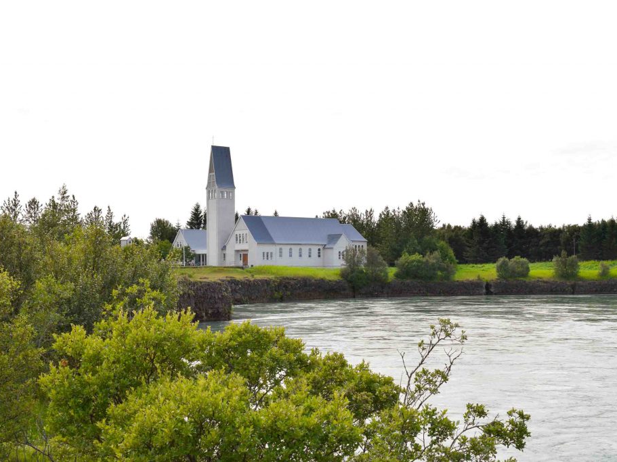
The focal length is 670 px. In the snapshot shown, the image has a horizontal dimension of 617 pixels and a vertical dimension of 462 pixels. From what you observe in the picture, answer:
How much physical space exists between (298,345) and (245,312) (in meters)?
46.1

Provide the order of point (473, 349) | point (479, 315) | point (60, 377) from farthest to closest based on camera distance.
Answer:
point (479, 315), point (473, 349), point (60, 377)

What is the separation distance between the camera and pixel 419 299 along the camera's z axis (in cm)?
7242

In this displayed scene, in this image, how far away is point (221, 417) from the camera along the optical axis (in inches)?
264

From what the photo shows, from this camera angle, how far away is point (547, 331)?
36.5 m

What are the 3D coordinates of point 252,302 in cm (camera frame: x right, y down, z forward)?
(-581, 751, 7026)

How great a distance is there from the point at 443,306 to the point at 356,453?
4722 centimetres

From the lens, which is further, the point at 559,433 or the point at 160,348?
the point at 559,433

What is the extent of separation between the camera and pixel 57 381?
8427 mm

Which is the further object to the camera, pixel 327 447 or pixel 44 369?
pixel 44 369

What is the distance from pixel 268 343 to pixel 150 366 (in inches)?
63.4

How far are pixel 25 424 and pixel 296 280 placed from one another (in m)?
66.5

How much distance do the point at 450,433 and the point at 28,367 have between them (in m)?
6.66

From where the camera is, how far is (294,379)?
8.90m

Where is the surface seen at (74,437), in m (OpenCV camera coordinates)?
(-2.93, 2.60, 8.44)

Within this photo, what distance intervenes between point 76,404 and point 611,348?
85.6 ft

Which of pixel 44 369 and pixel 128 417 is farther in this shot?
pixel 44 369

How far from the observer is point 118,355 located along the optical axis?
862 centimetres

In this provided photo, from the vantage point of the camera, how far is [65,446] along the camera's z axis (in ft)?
35.9

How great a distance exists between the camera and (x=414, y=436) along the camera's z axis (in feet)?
26.1

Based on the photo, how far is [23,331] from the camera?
421 inches

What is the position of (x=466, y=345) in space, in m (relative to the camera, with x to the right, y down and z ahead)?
(7.27, 5.28, 30.80)

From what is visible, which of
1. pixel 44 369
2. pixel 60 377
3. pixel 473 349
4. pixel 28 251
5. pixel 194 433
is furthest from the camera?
pixel 473 349
